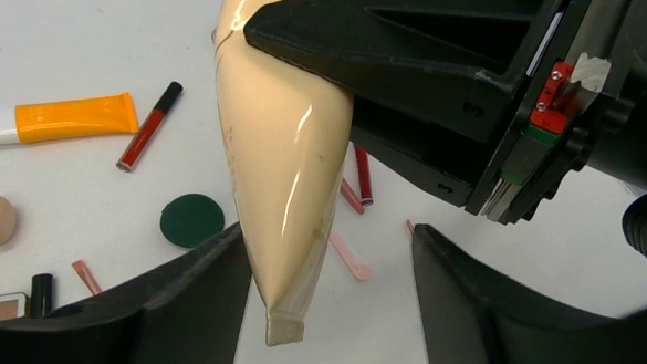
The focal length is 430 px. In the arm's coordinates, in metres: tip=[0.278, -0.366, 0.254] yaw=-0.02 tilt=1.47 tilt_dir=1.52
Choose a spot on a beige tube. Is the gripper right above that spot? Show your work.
Beige tube: at (289, 121)
Spot straight below the gripper: (256, 360)
Gap right in the picture ≈ -0.024 m, after correcting for the viewing angle (in raw pixels, the point is right of the landing spot)
Gap up in the picture ≈ 0.007 m
Picture right, in the arm's axes = (cos(yaw), sin(yaw)) = (cos(-0.02), sin(-0.02)) = (1.000, -0.020)
Picture up, in the arm's axes = (-sin(yaw), cos(yaw)) = (0.020, 1.000)
Move = gap right × picture right + gap up × picture up = -0.024 × (1.000, -0.020) + 0.007 × (0.020, 1.000) = (-0.024, 0.007) m
New position = tip + move = (0.278, -0.366) + (-0.024, 0.007) = (0.254, -0.359) m
Length of the move = √((-0.024)² + 0.007²) = 0.025 m
Lined up (within 0.02 m)? 0.025 ≥ 0.02, so no
